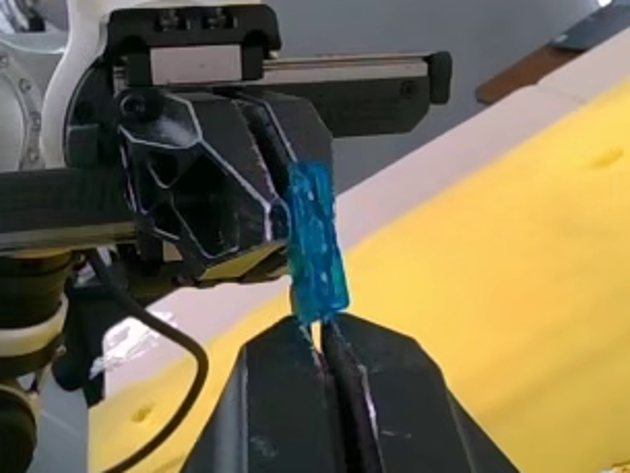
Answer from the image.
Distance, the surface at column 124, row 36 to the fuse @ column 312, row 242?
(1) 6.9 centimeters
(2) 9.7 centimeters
2
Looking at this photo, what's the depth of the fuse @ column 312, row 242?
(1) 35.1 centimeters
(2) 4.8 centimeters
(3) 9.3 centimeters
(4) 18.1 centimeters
3
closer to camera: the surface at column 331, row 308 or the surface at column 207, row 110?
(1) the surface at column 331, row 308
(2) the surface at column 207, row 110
1
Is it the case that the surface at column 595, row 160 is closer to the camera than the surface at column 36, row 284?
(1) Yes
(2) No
2
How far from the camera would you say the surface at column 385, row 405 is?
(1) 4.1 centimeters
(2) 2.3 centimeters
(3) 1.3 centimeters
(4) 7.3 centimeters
4
